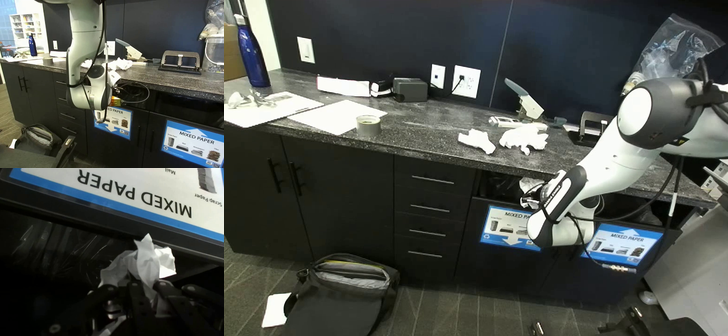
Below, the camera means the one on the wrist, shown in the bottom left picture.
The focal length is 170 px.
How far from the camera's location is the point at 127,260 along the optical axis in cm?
15.4

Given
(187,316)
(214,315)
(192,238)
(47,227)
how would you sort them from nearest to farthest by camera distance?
(187,316), (214,315), (192,238), (47,227)

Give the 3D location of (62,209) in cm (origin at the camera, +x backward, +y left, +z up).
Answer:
(-16.7, 4.8, 4.2)

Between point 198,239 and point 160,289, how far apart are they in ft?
0.405

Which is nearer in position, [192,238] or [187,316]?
[187,316]

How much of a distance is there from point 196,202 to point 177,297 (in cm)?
17.6

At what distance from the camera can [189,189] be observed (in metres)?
0.237

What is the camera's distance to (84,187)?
0.183 m

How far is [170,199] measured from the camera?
0.719ft

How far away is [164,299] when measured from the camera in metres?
0.110

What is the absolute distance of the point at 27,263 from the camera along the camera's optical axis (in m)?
0.473

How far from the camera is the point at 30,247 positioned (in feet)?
1.485

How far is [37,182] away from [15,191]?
2.2cm

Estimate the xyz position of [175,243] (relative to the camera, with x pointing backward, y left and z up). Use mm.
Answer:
(-199, -73, 10)

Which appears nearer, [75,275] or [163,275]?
[163,275]

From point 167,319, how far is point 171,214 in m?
0.151

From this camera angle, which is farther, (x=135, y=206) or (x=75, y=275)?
(x=75, y=275)

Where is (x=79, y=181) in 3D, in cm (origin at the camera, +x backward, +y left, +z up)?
(-18.4, 3.5, 7.6)

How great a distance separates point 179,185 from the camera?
23.5cm

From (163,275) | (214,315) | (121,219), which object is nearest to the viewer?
(214,315)

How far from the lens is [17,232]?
350 mm

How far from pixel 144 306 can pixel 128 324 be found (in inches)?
0.52

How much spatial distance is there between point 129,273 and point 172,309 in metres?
0.059
